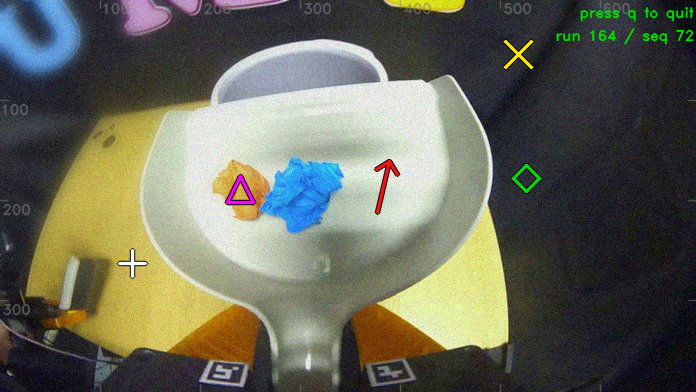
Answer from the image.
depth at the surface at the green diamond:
60.6 centimetres.
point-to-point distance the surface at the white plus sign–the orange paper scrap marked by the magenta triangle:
43.1 centimetres.
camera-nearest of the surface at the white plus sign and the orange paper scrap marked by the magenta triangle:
The orange paper scrap marked by the magenta triangle.
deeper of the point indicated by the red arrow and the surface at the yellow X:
The surface at the yellow X.
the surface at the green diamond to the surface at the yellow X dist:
34.0 centimetres.
